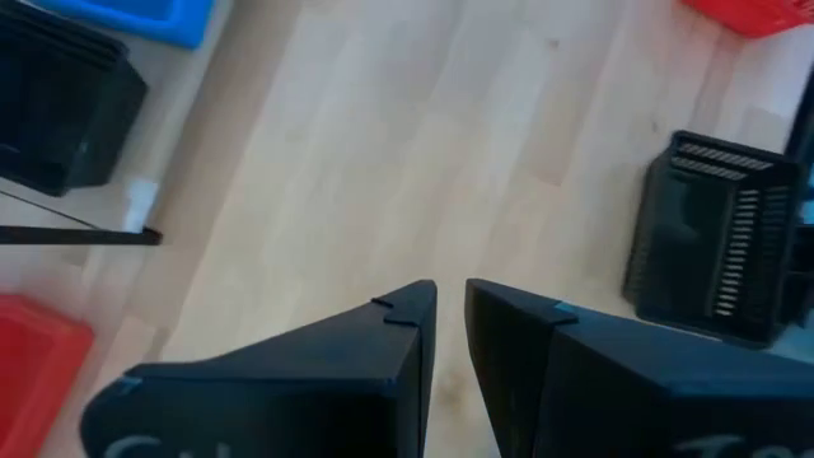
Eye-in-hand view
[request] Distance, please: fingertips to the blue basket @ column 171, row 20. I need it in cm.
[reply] 29.0 cm
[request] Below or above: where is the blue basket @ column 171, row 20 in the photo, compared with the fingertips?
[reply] Above
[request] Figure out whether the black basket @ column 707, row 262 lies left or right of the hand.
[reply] Right
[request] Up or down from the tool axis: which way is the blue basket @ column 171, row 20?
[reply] Up
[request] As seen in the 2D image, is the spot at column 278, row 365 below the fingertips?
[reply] Yes
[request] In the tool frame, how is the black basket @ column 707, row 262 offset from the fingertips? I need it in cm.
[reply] Right: 26.6 cm, down: 9.9 cm, forward: 25.2 cm
